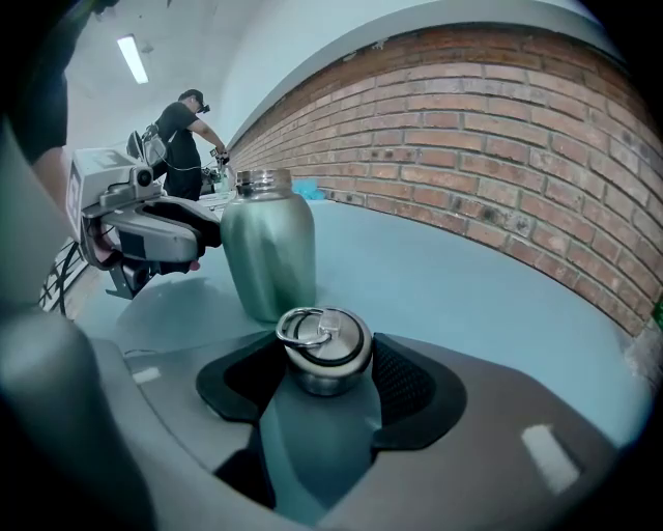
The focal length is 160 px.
(1) Between the lid at pixel (324, 347) and the bottle at pixel (267, 254), what's closest to the camera?
Solution: The lid.
(2) Does the surface at (392, 142) appear closer to the camera than the surface at (352, 281) in this picture? Yes or no?
Solution: No.
(3) Of the surface at (202, 150) and the surface at (462, 224), which lies nearer to the camera?
Solution: The surface at (462, 224).
(4) Does the surface at (218, 305) appear closer to the camera than the surface at (279, 192) in this picture? Yes or no?
Solution: No.
(5) Quick one: depth of the surface at (375, 212) in metres?
Solution: About 0.532 metres.
(6) If you measured straight from the lid at pixel (324, 347) to the bottle at pixel (267, 254) with a ruler, what would you get in metres?
Solution: About 0.064 metres.
